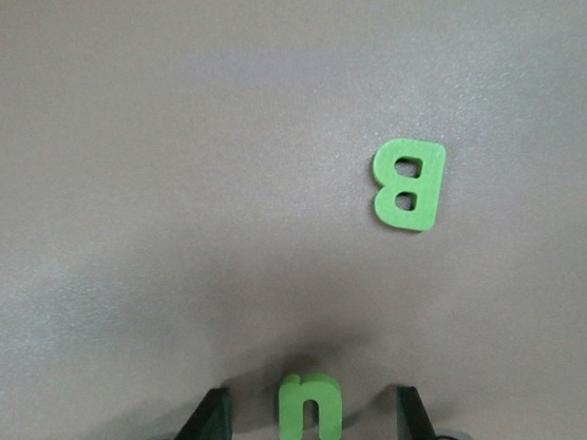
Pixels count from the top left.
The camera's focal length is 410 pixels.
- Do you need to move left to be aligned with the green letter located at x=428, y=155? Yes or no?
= No.
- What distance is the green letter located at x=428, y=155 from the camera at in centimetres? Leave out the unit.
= 14.2
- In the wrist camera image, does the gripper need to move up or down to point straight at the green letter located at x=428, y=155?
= up
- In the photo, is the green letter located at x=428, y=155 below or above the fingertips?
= Above.
